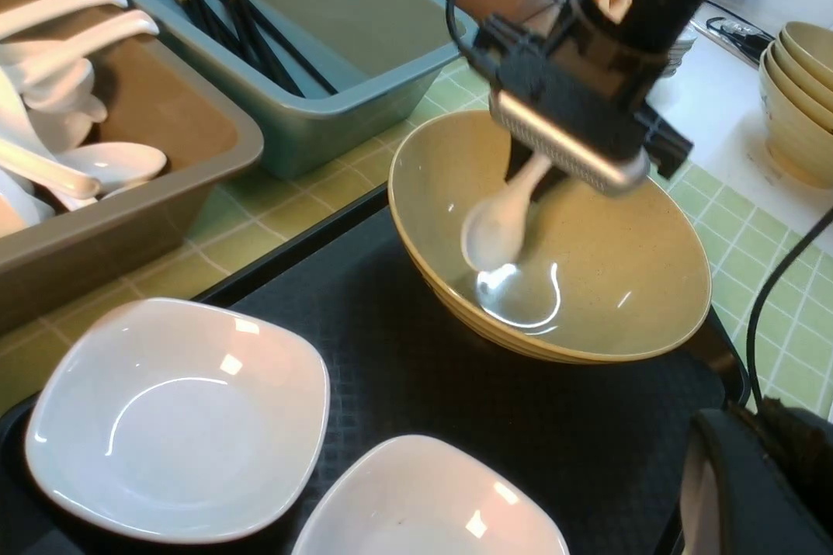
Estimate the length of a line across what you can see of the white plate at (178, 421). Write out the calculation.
Physical size ≈ 12.6 cm
Opposite edges: (45, 386), (314, 462)
Size in pixels = √((314 − 45)² + (462 − 386)²) = 280 px
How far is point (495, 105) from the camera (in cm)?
33.8
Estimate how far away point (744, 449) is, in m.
0.10
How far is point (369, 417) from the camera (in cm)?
40.3
